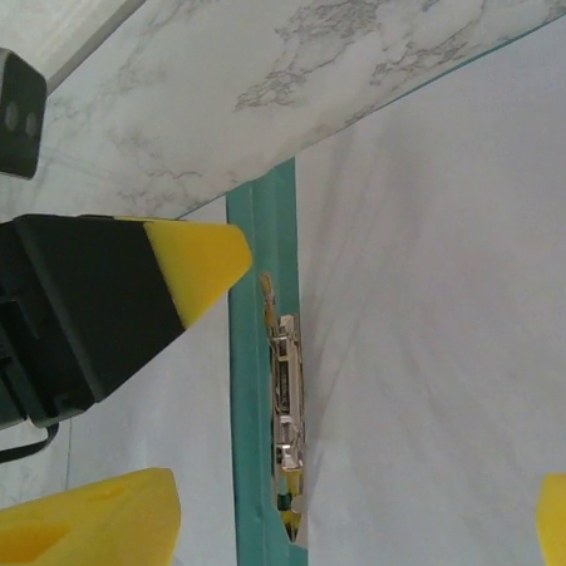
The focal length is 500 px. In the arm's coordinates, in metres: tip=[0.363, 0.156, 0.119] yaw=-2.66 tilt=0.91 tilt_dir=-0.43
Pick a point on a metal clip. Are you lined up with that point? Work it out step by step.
Metal clip: at (281, 326)
Spot straight below the gripper: (542, 467)
Offset right in the image ≈ -0.129 m
Offset up in the image ≈ 0.065 m
Image right, in the arm's axes = (cos(yaw), sin(yaw)) = (cos(-2.66), sin(-2.66)) = (-0.886, -0.463)
Image up, in the arm's axes = (-sin(yaw), cos(yaw)) = (0.463, -0.886)
Move = offset right * image right + offset up * image up = -0.129 * (-0.886, -0.463) + 0.065 * (0.463, -0.886) = (0.144, 0.002) m
New position = tip + move = (0.363, 0.156) + (0.144, 0.002) = (0.507, 0.158) m
Distance to move = sqrt(0.144^2 + 0.002^2) = 0.144 m
Lined up (within 0.02 m)? 0.144 >= 0.02, so no
